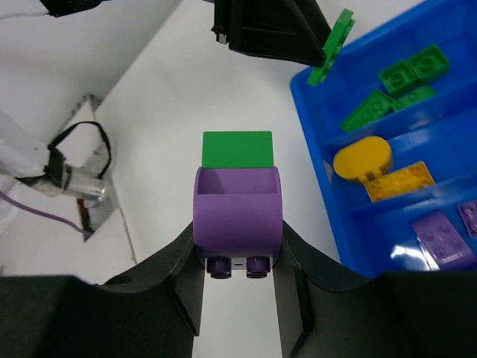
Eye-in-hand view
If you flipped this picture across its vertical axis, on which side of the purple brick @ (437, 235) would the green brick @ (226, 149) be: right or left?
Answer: Right.
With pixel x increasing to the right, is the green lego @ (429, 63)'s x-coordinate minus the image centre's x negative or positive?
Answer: Positive.
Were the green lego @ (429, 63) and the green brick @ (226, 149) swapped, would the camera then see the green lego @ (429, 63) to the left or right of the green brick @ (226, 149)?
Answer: Left.
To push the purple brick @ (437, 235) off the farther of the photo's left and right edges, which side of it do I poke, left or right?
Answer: Right.
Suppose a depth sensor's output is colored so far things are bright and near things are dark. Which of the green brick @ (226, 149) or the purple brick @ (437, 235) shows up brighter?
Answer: The purple brick.
